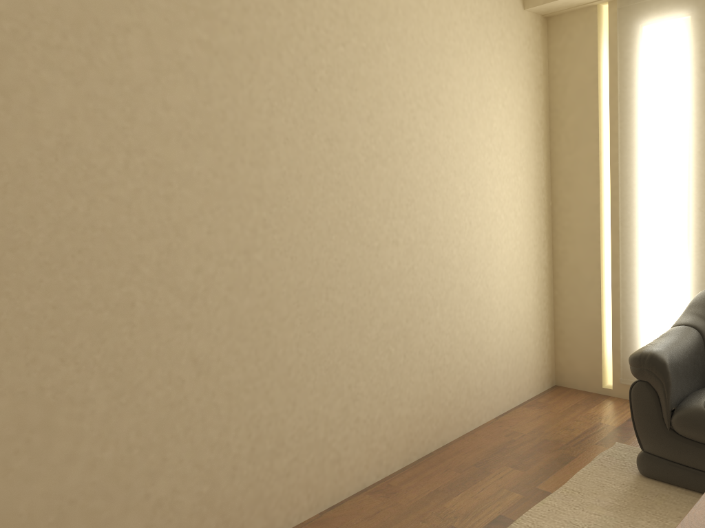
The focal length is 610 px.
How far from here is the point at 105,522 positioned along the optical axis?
7.17 ft

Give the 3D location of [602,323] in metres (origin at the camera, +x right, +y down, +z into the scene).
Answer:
(1.71, 0.41, 4.18)

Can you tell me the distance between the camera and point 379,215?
122 inches

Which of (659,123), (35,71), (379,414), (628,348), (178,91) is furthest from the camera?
(628,348)

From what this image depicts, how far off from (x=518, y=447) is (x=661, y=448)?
777 millimetres

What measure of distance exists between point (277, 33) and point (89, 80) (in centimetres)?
87

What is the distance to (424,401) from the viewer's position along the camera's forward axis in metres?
3.42

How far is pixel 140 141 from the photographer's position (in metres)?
2.21

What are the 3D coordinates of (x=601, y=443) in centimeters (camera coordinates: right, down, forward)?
(141, 102, 346)

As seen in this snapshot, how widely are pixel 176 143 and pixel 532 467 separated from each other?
241 cm

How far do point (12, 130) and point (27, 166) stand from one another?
4.6 inches

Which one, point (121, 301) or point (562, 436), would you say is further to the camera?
point (562, 436)

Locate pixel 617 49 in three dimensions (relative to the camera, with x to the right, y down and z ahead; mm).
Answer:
(1669, -1349, 3839)

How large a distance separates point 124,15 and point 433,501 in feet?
8.14

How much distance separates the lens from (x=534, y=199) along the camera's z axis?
164 inches

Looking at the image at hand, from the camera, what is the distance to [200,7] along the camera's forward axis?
236 centimetres

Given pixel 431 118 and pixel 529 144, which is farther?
pixel 529 144

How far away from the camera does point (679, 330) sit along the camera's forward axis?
10.7 feet

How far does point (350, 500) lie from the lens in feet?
9.87

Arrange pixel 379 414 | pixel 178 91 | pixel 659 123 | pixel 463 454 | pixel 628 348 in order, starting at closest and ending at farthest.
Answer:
pixel 178 91 → pixel 379 414 → pixel 463 454 → pixel 659 123 → pixel 628 348

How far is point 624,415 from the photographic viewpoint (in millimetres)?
3836

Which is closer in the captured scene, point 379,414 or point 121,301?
point 121,301

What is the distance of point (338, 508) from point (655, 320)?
2360 millimetres
